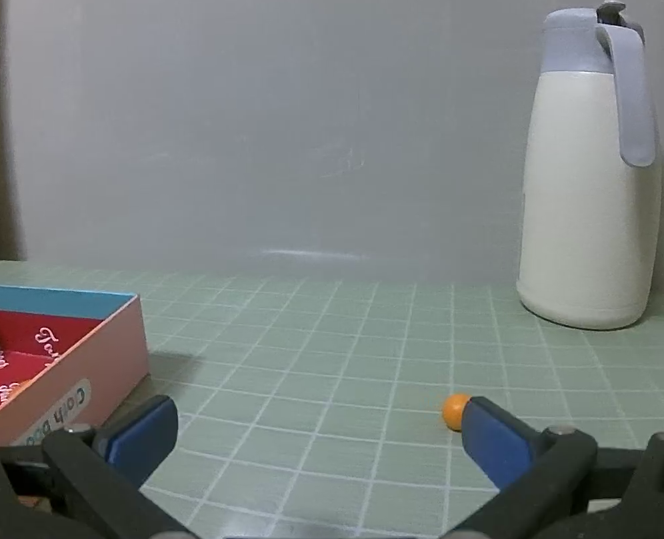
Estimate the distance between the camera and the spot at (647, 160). 29.7 cm
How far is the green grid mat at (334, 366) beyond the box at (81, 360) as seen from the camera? 10.4 cm
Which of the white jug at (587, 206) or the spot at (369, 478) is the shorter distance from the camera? The spot at (369, 478)
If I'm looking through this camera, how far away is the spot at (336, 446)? 26.5 cm
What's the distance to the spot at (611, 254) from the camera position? 36.5 cm
